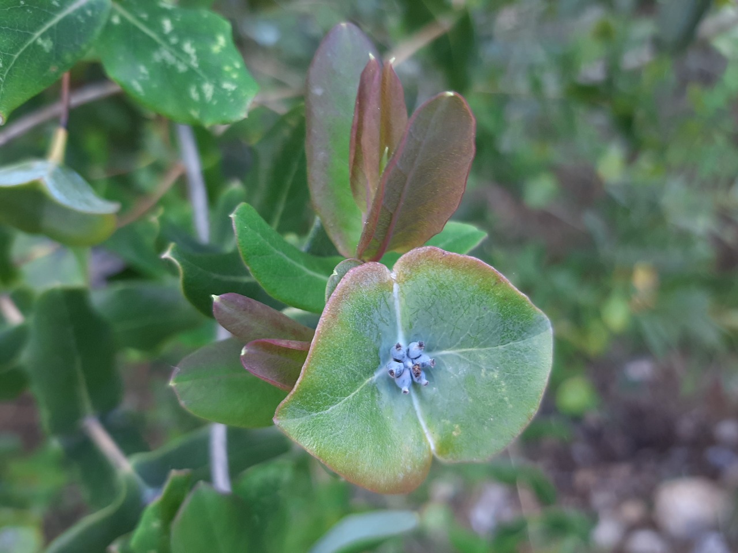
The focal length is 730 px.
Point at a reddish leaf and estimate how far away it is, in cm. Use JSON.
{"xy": [334, 131], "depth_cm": 13.3}
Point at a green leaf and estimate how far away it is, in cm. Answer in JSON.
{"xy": [460, 375], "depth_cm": 12.1}
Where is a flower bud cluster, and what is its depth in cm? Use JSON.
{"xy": [409, 365], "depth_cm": 12.0}
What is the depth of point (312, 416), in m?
0.109
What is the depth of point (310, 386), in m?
0.108
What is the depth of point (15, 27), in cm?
13.2
